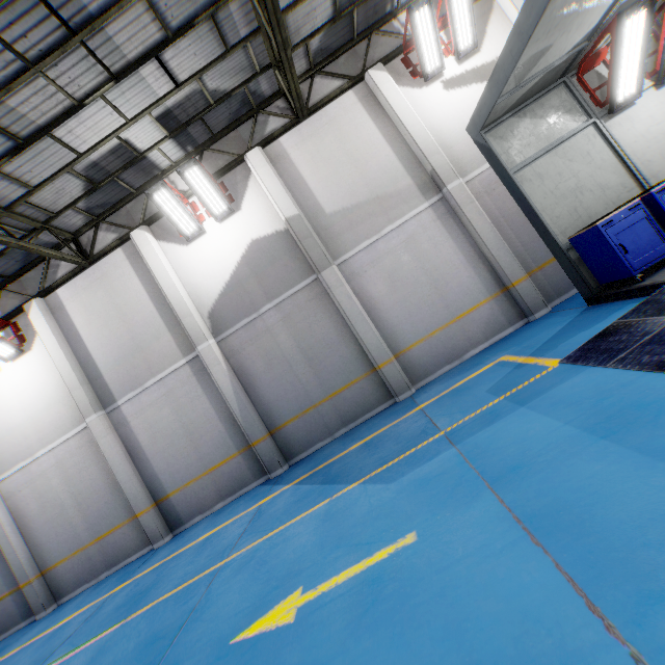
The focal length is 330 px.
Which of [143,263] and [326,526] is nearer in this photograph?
[326,526]

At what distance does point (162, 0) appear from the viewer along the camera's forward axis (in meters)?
6.22

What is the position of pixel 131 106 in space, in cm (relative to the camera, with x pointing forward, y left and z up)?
(763, 461, 519)

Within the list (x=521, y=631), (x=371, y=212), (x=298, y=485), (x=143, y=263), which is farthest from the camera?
(x=143, y=263)

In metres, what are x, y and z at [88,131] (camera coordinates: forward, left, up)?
(7.60, 5.57, 4.59)

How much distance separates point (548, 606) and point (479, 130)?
7.73 metres

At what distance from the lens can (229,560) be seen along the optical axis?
5219 mm

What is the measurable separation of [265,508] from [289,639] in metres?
4.18

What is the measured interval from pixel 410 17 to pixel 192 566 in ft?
42.0

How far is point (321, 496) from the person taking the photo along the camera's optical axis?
5.51 meters

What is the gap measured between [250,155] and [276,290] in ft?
12.6

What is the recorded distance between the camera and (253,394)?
9.29m

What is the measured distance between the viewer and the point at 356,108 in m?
9.27

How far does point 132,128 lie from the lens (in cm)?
810

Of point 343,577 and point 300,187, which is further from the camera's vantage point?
point 300,187

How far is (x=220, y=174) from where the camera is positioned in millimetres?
9586

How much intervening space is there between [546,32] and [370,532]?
24.0ft

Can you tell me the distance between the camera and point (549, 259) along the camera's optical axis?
28.3ft

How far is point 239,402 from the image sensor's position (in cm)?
908

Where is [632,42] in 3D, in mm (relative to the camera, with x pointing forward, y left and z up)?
(5828, -5254, 5091)

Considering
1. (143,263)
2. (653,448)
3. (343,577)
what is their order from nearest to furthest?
(653,448), (343,577), (143,263)

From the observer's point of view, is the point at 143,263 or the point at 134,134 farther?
the point at 143,263

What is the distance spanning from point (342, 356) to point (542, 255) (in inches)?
231
